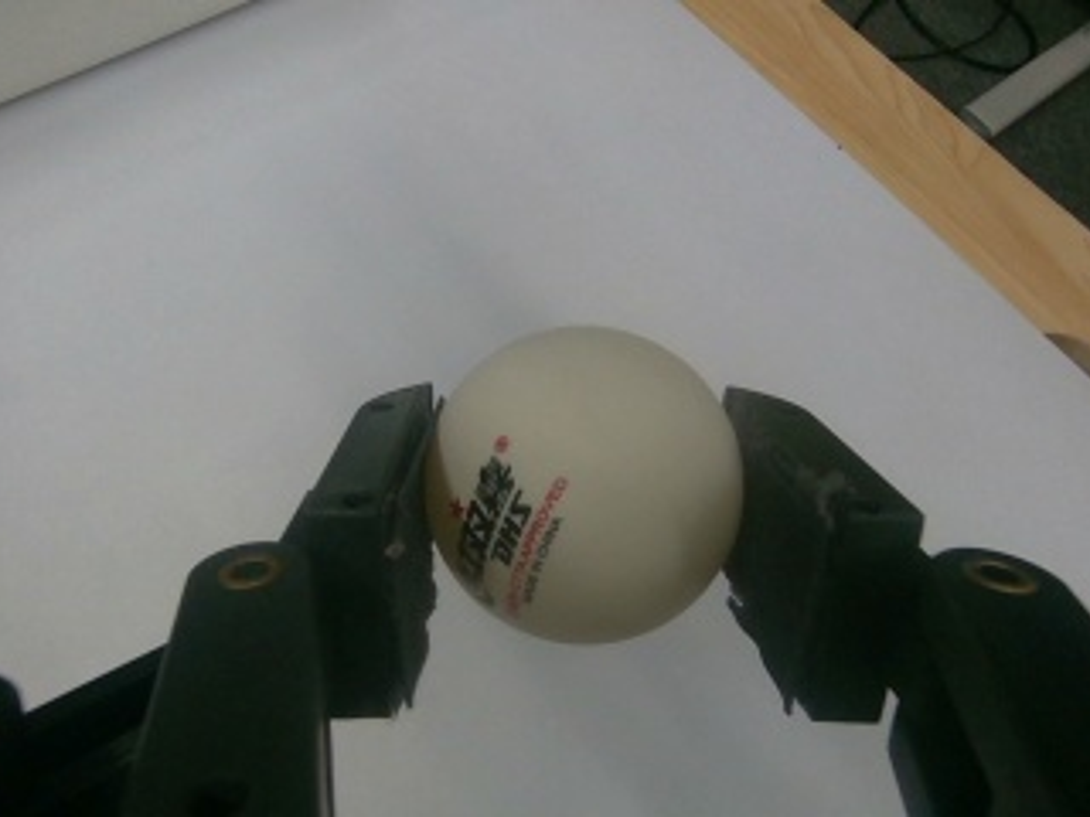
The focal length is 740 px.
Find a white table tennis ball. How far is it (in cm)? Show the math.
Position in the image: (580, 474)
Opposite edges: (427, 485), (740, 485)
Size in pixels = 740 - 427 = 313 px
Physical size ≈ 3.7 cm
Depth = focal length × physical size / size in pixels = 740 × 3.7 / 313 = 8.7 cm
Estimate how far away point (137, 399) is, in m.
0.268
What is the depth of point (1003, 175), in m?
0.395
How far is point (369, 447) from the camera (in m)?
0.088
